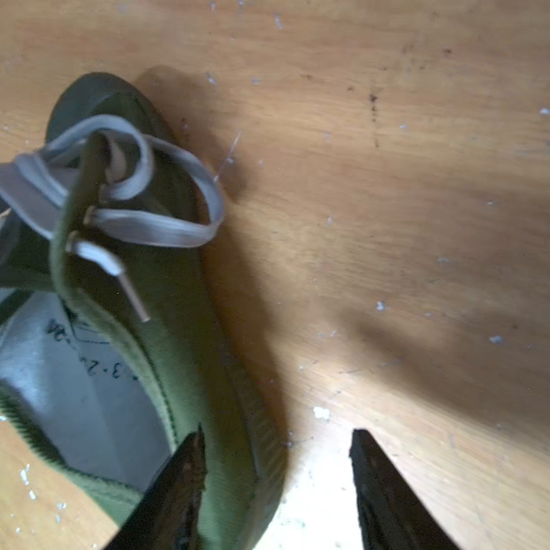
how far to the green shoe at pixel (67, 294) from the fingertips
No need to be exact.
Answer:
88 mm
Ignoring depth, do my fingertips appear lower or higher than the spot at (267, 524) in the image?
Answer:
higher
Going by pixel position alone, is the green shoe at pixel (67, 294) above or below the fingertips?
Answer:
above
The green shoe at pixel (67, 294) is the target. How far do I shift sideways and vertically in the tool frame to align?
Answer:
75 mm to the left, then 30 mm up
